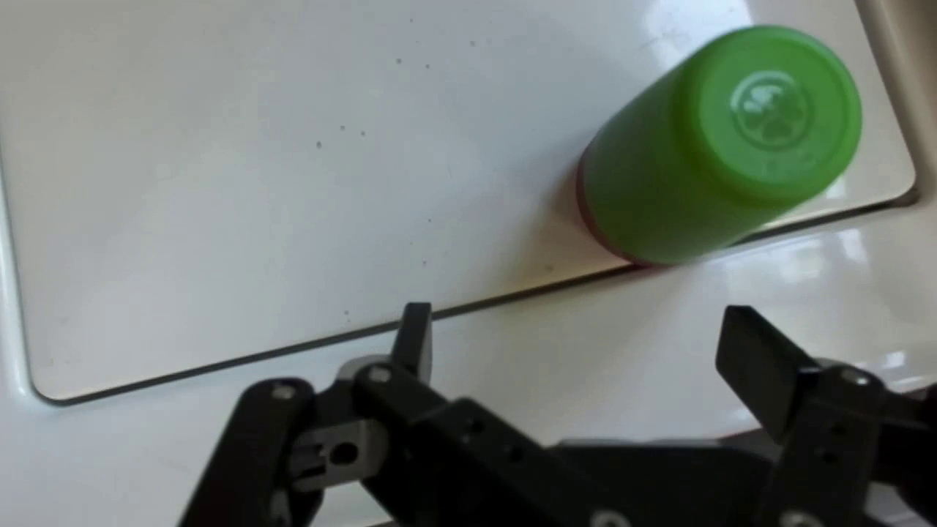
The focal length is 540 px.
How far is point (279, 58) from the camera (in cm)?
26.4
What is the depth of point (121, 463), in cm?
24.2
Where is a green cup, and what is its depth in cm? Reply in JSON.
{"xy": [720, 154], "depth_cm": 15.3}
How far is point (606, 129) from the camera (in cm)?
22.7
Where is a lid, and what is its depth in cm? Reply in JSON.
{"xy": [255, 219], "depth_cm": 25.6}
